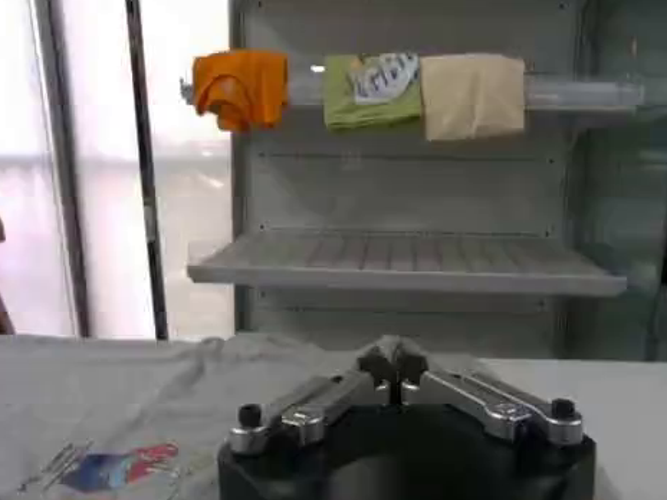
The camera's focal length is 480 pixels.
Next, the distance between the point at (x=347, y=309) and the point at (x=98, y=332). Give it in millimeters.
1022 millimeters

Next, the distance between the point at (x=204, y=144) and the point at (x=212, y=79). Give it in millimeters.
676 millimeters

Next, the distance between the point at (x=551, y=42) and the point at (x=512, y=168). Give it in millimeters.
334 millimeters

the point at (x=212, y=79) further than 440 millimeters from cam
Yes

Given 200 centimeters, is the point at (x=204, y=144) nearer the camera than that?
Yes

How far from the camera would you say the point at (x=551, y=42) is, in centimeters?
119.0 centimeters

